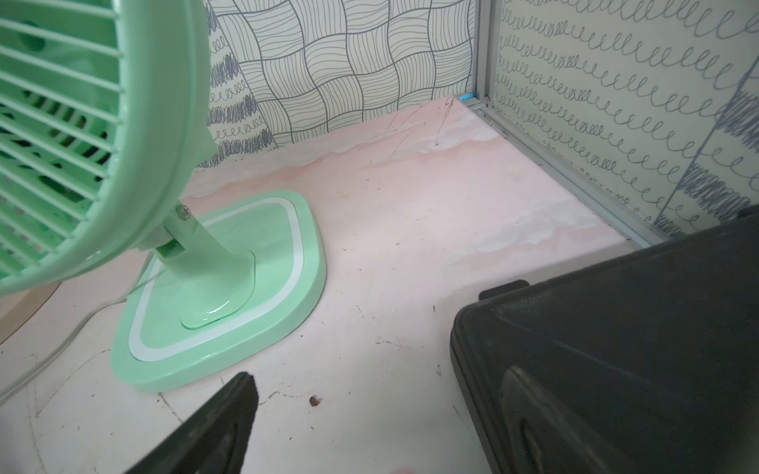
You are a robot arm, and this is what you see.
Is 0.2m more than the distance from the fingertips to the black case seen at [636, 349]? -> Yes
